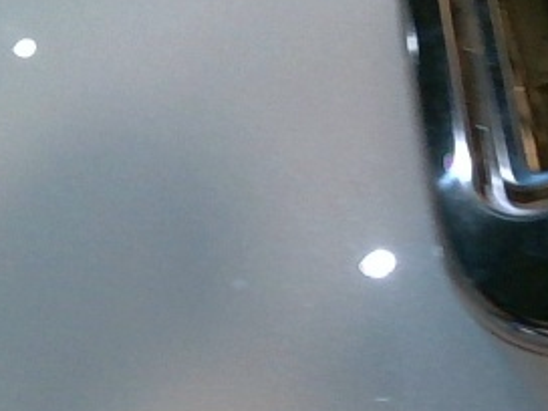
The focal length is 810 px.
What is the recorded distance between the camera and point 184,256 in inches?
20.69

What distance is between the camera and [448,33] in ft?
0.89

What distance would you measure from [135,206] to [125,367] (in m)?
0.12

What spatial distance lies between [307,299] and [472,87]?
0.24m

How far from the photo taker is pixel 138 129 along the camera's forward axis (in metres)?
0.60

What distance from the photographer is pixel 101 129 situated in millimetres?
618

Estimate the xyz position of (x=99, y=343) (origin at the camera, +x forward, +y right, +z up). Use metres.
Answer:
(0.521, -0.112, -0.090)

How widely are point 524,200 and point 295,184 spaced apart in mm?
290

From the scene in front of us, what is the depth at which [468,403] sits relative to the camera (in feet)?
1.31

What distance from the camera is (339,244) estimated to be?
480 mm

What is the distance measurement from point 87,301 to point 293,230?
0.15 metres

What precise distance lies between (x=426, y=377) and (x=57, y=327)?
10.13 inches

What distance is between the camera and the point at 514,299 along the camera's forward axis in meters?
0.22

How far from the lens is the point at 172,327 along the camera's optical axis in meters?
0.50

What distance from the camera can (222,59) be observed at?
0.60 m

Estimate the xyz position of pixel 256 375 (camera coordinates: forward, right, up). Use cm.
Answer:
(46.1, -1.0, -9.9)

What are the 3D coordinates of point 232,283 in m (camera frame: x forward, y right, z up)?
(0.500, -0.025, -0.049)

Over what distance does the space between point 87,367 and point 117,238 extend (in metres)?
0.09
